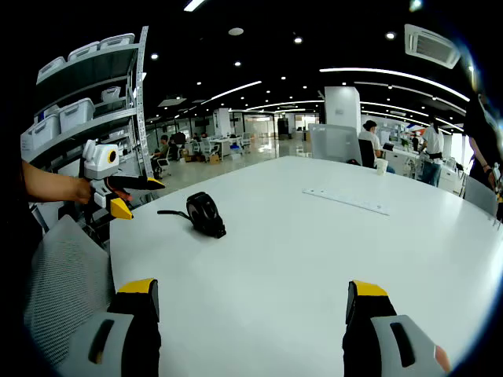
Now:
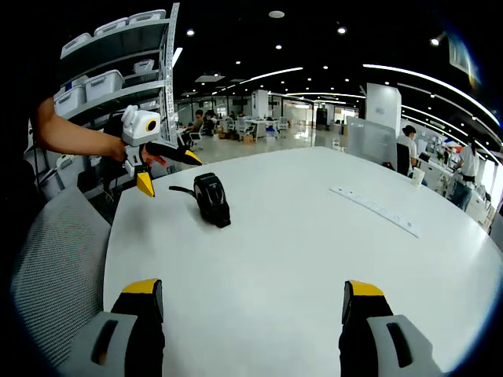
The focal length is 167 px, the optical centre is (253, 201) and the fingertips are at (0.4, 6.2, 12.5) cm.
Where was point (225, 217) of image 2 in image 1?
[220, 228]
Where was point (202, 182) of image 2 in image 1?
[197, 201]
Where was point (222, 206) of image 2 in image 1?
[215, 220]
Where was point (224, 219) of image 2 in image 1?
[220, 230]
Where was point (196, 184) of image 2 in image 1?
[191, 204]
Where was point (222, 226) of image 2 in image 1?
[218, 237]
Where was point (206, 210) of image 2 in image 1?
[202, 225]
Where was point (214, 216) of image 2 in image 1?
[210, 229]
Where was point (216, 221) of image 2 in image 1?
[213, 233]
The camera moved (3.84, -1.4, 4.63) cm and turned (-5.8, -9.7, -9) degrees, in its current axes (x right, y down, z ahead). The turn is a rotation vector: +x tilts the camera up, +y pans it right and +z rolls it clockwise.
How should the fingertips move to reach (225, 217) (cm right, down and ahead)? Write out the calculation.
Match in image 1: (220, 228)
Lens distortion: small
Without the rotation = (220, 228) rotated by (5.8, 9.7, 9) degrees = (246, 207)
Shift in x = 246 - 225 = 21 px
Pixels from centre = 246 - 253 = -7 px
Depth = (focal length * move right - pixels from centre * move ahead) / shift = (167 * 3.84 - (-7) * 4.63) / 21 = (641.28 - (-32.41)) / 21 = 673.69 / 21 = 32.1 cm
Right of the camera = (x - centre x) * depth / focal length = (225 - 253) * 32.1 / 167 = -5.4 cm
Down from the camera = (y - centre y) * depth / focal length = (217 - 201) * 32.1 / 167 = 3.1 cm
Offset = (right, down, depth) - fingertips = (-5.4, 3.1, 32.1) - (0.4, 6.2, 12.5) = (-5.8, -3.1, 19.6) cm
Between the fingers? no
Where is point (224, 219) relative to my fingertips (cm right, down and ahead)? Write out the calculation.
Match in image 1: (220, 230)
Lens distortion: small
Without the rotation = (220, 230) rotated by (5.8, 9.7, 9) degrees = (246, 209)
Shift in x = 246 - 224 = 22 px
Pixels from centre = 246 - 253 = -7 px
Depth = (focal length * move right - pixels from centre * move ahead) / shift = (167 * 3.84 - (-7) * 4.63) / 22 = (641.28 - (-32.41)) / 22 = 673.69 / 22 = 30.6 cm
Right of the camera = (x - centre x) * depth / focal length = (224 - 253) * 30.6 / 167 = -5.3 cm
Down from the camera = (y - centre y) * depth / focal length = (219 - 201) * 30.6 / 167 = 3.3 cm
Offset = (right, down, depth) - fingertips = (-5.3, 3.3, 30.6) - (0.4, 6.2, 12.5) = (-5.7, -2.9, 18.1) cm
Between the fingers? no
